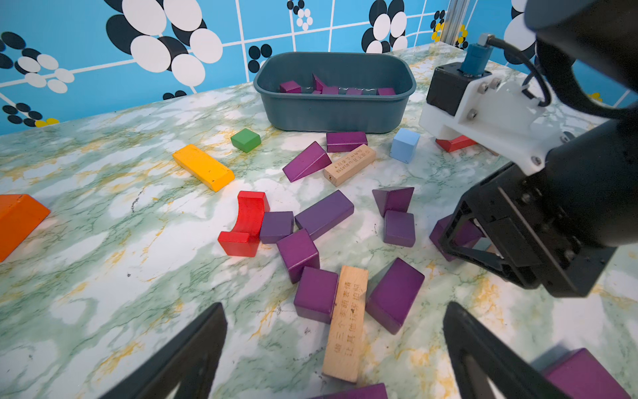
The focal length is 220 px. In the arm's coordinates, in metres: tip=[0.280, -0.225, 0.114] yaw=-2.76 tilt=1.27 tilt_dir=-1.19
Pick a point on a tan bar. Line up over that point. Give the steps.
Tan bar: at (346, 321)
Going straight down, the gripper lands at: (328, 360)
Error right in the picture ≈ 0.015 m
Error up in the picture ≈ 0.023 m
Picture right, in the arm's axes = (cos(yaw), sin(yaw)) = (cos(-2.76), sin(-2.76)) = (-0.928, -0.372)
Picture up, in the arm's axes = (-sin(yaw), cos(yaw)) = (0.372, -0.928)
Move = error right * picture right + error up * picture up = 0.015 * (-0.928, -0.372) + 0.023 * (0.372, -0.928) = (-0.005, -0.027) m
Goal = tip + move = (0.280, -0.225) + (-0.005, -0.027) = (0.275, -0.252) m
Distance to move = sqrt((-0.005)^2 + (-0.027)^2) = 0.027 m
Lined up before the move (within 0.02 m)? 0.027 >= 0.02, so no
